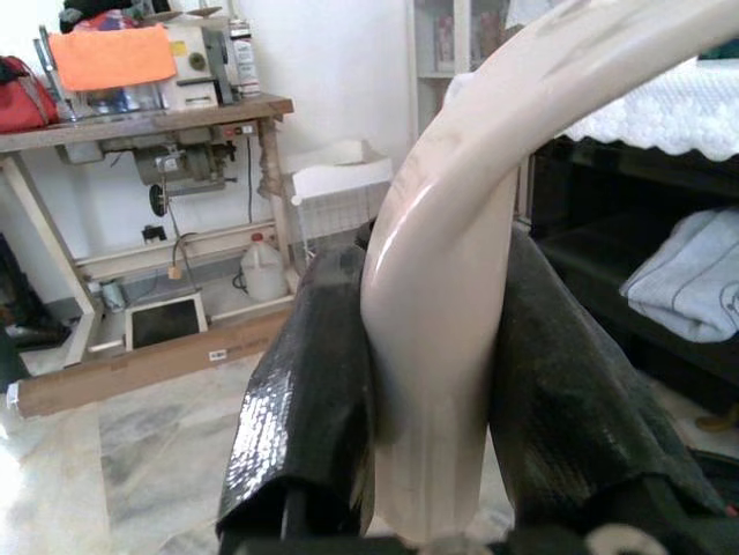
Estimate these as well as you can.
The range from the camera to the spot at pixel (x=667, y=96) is 0.681 metres.
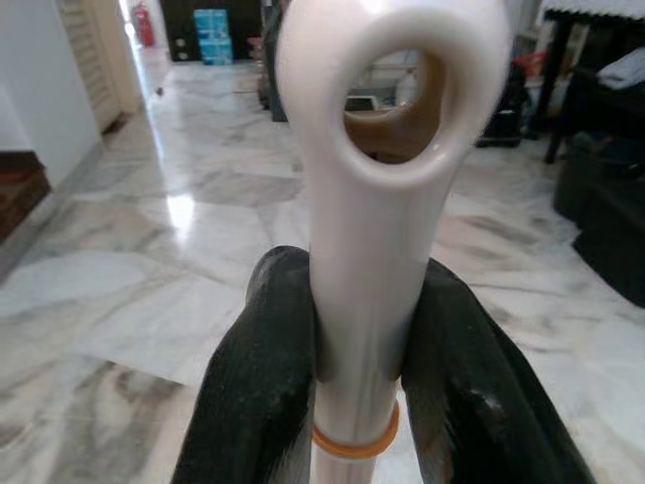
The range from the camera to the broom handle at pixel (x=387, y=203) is 0.063 metres.
